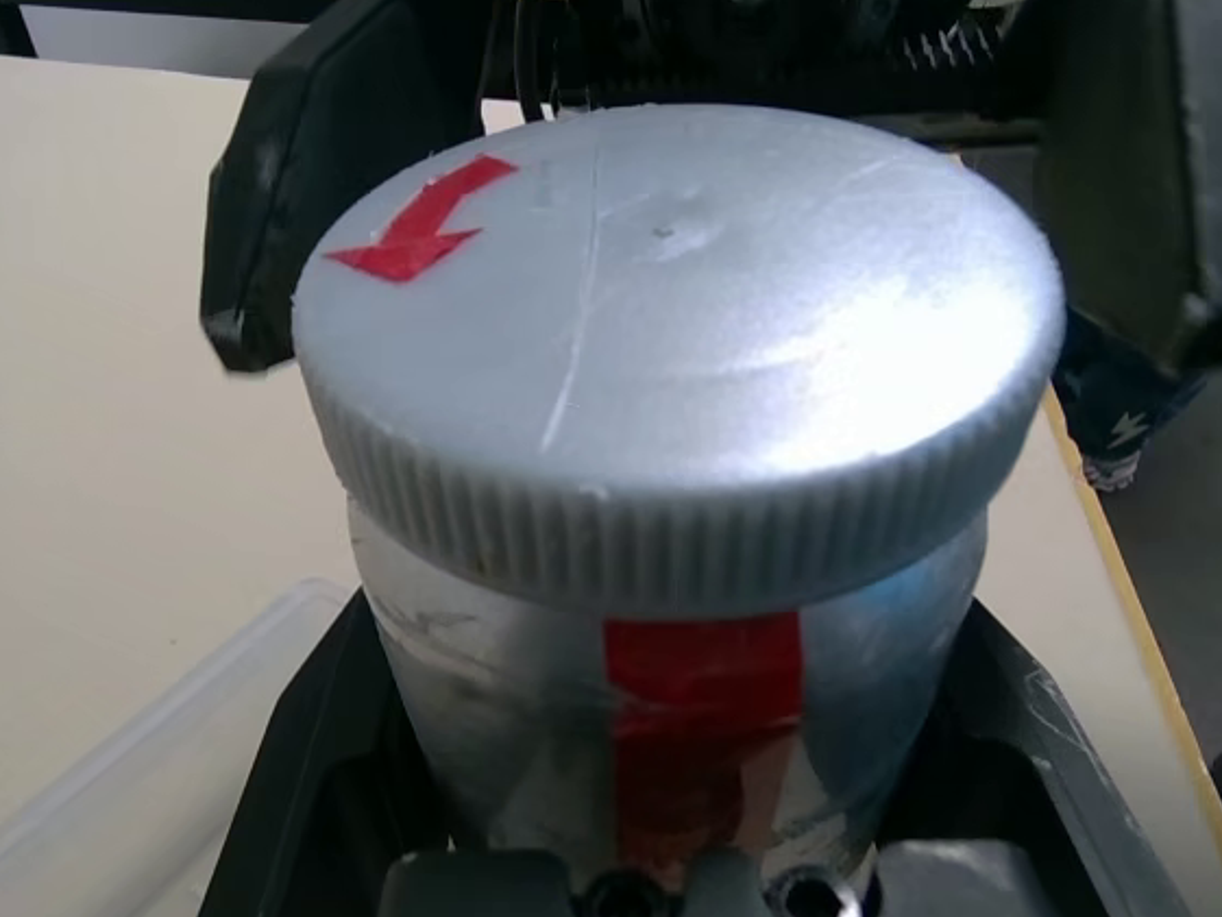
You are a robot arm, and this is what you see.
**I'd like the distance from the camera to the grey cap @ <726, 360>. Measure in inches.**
2.3

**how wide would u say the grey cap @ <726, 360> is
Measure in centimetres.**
5.4

